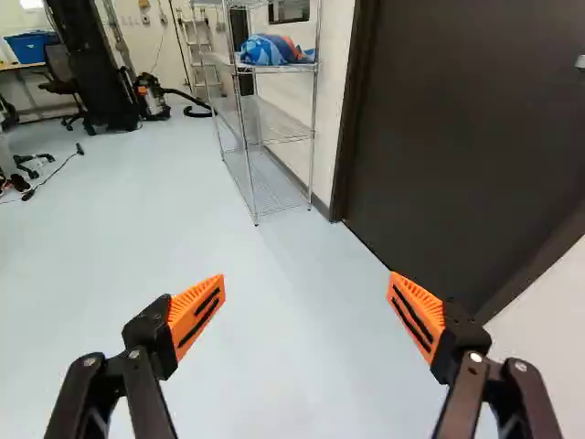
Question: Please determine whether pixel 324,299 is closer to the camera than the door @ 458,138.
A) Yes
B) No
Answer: B

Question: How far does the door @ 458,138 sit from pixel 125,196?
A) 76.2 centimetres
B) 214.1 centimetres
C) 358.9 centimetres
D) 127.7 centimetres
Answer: B

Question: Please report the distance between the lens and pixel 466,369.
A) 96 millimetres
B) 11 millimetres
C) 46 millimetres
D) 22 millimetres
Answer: A

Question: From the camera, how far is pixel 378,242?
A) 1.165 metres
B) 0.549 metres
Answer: A

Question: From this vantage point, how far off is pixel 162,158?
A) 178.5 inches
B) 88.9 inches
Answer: B

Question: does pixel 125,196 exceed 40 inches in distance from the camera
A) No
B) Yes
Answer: B

